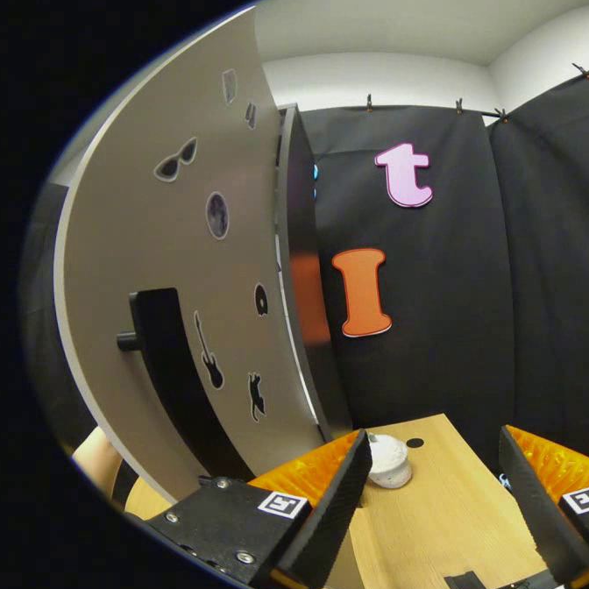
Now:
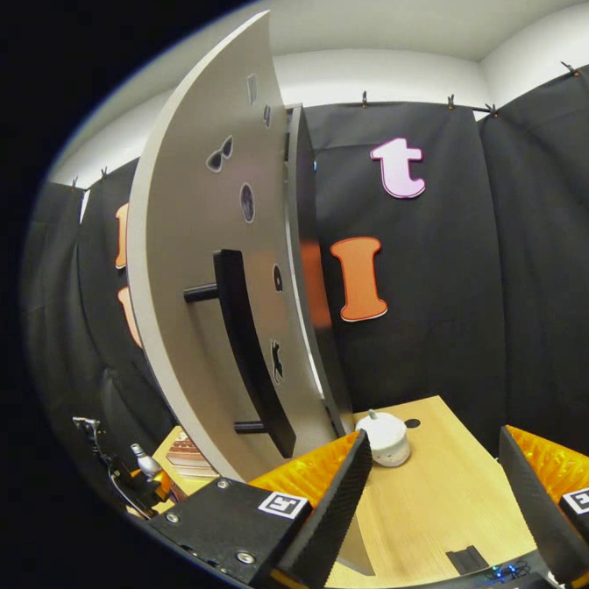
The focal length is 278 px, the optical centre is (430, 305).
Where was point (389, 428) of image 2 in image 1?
[390, 450]
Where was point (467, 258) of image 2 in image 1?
[476, 270]
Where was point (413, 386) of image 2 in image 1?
[417, 404]
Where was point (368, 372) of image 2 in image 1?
[370, 389]
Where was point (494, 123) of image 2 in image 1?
[504, 128]
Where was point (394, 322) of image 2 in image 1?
[399, 338]
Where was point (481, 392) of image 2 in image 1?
[488, 409]
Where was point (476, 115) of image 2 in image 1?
[485, 120]
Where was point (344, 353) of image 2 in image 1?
[344, 370]
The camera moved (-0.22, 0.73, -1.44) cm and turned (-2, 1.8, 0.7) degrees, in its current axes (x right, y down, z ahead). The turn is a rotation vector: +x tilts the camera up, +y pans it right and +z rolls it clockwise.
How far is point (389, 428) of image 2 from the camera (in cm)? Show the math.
In image 1: (390, 450)
Lens distortion: too large to triangulate
Depth by eye ≈ 18.7 cm
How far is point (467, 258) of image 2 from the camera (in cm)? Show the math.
In image 1: (476, 270)
Lens distortion: too large to triangulate
Depth by eye ≈ 30.6 cm
